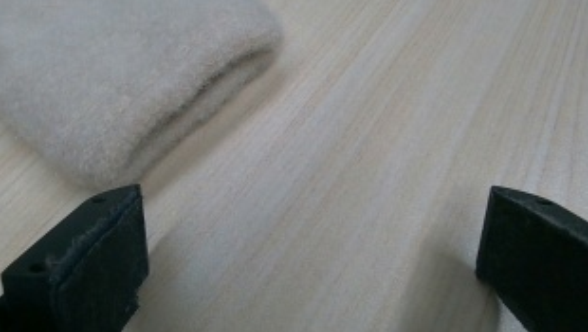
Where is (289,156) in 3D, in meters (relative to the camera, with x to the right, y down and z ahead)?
(-0.001, -0.003, 0.118)

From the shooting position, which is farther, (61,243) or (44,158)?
(44,158)

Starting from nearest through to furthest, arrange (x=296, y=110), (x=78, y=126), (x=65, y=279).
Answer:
1. (x=65, y=279)
2. (x=78, y=126)
3. (x=296, y=110)

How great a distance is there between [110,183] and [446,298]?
0.090 m

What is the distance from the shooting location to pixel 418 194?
0.374 ft

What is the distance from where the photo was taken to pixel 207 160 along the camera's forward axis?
117 mm

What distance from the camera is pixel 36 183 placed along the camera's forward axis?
111 mm

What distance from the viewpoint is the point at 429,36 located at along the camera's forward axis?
0.144 metres

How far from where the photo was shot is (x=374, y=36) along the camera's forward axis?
0.144 m

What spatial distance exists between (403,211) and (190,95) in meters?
0.064

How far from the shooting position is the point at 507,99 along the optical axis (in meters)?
0.132

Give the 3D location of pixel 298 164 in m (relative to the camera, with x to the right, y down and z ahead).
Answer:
(0.001, 0.000, 0.117)

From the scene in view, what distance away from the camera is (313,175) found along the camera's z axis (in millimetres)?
116

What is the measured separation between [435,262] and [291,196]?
41 millimetres

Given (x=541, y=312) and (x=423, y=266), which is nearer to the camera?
(x=541, y=312)

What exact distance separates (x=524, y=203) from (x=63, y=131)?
10.6cm

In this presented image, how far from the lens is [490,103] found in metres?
0.131

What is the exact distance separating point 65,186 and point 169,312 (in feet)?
0.153

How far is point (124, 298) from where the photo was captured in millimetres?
76

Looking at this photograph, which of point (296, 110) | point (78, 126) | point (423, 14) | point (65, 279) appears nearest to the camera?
point (65, 279)

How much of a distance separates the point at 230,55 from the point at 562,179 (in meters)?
0.099

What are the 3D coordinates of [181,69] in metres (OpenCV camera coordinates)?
(-0.030, -0.026, 0.109)

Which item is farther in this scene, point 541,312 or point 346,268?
point 346,268
